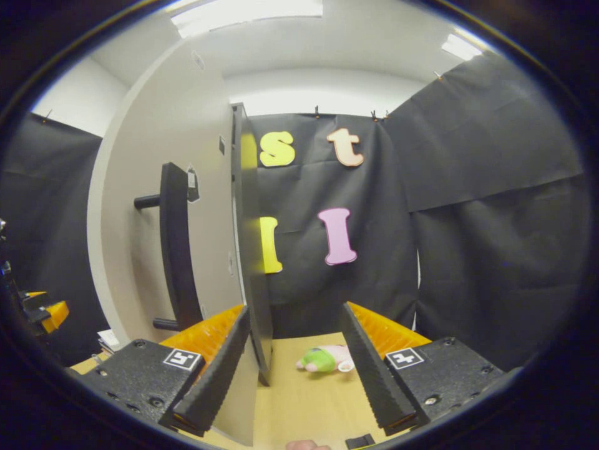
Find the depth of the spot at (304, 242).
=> 0.980 meters
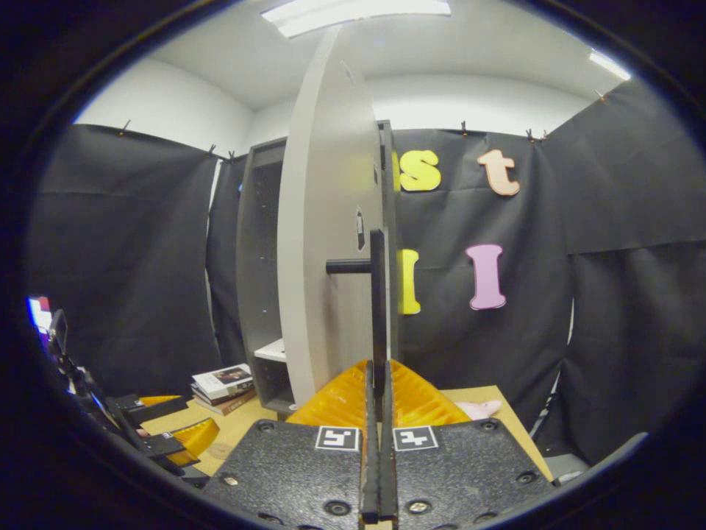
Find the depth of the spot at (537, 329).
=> 0.774 meters
